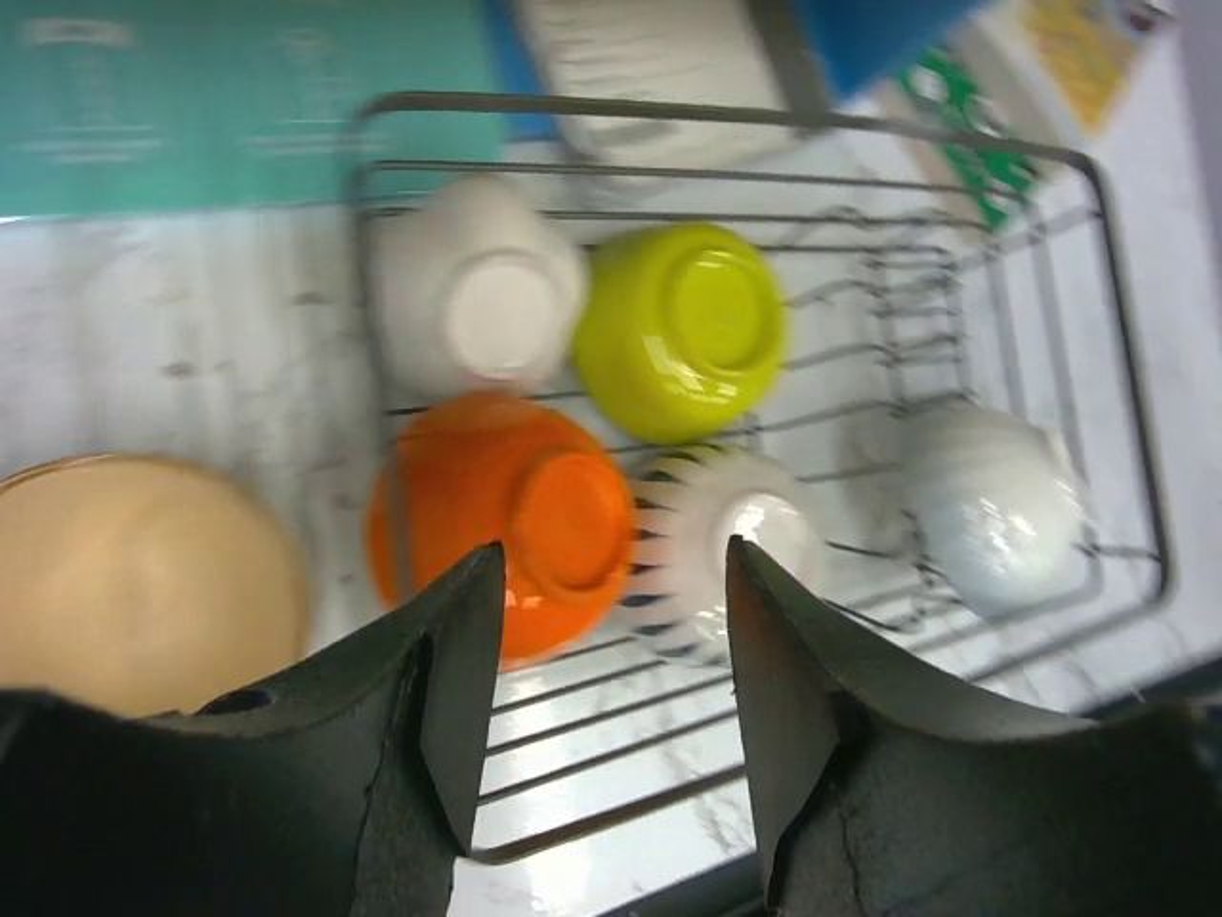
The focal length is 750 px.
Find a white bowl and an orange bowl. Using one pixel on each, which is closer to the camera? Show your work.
White bowl: at (701, 495), depth ≈ 33.1 cm
Orange bowl: at (493, 467), depth ≈ 26.8 cm
Comparison: 26.8 < 33.1
Answer: orange bowl
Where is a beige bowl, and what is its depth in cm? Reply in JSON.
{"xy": [155, 593], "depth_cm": 28.2}
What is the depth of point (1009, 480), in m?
0.357
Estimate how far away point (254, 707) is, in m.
0.070
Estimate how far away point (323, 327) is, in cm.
33.2
